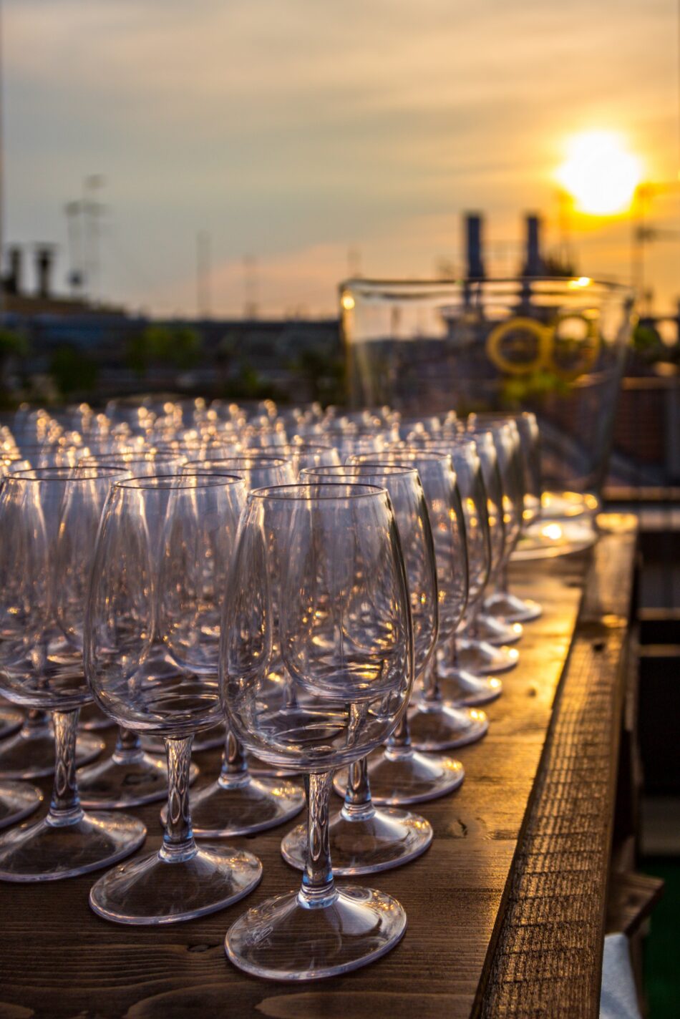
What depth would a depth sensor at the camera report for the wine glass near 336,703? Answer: 63 cm
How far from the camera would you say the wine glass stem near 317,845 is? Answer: 63 cm
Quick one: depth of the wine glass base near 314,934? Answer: 62 cm
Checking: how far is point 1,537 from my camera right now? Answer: 67 cm
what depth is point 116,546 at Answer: 64 cm
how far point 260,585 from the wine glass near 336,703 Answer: 5 cm
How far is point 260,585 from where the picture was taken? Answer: 62 cm
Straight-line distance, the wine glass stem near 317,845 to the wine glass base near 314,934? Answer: 3 cm
